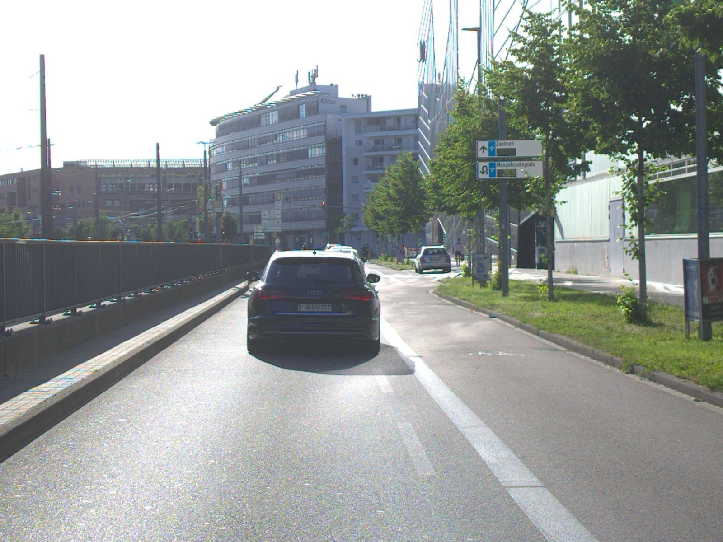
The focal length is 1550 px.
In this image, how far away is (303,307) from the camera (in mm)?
20137

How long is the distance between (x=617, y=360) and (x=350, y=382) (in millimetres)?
4560

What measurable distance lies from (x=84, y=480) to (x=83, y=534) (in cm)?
191

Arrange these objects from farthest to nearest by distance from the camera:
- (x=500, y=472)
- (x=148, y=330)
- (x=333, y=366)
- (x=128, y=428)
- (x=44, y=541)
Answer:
(x=148, y=330) > (x=333, y=366) > (x=128, y=428) > (x=500, y=472) > (x=44, y=541)

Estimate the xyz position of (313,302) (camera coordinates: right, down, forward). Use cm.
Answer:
(-62, 41, 2015)

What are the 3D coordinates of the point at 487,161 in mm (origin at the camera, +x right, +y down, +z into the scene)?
(3744, -3232, 46196)

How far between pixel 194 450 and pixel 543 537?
390 centimetres

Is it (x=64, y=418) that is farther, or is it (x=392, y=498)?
(x=64, y=418)

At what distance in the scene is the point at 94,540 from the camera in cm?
809

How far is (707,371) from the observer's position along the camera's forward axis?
1738 cm

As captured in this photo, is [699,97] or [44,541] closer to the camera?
[44,541]

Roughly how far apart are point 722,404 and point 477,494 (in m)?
5.95

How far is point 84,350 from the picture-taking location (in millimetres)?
19791

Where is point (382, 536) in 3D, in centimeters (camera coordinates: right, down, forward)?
(11, 140, 823)

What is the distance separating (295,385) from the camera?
17.0 meters

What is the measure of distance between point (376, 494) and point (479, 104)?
1866 inches

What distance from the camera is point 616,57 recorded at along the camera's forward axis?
2590 cm

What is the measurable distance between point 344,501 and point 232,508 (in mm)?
745

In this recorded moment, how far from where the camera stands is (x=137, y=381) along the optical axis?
17258 mm

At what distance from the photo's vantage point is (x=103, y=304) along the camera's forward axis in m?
22.9

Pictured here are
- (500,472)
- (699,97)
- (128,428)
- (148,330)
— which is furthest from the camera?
(699,97)

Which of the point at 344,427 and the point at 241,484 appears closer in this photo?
the point at 241,484

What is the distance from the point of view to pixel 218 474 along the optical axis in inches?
403
